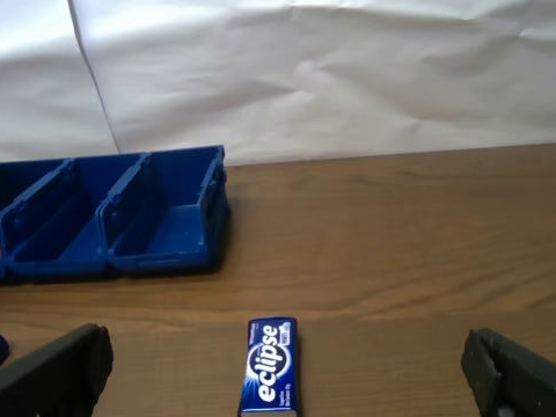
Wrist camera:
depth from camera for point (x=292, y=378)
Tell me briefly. Somewhere near 25.6 centimeters.
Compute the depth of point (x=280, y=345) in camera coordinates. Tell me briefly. 27.8 centimeters.
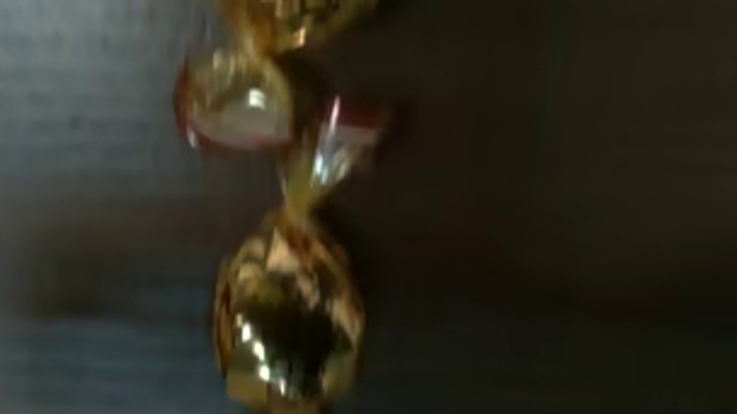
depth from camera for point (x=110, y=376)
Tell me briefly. Somewhere near 11.7 centimeters.
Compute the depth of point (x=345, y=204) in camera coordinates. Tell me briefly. 11.2 centimeters.
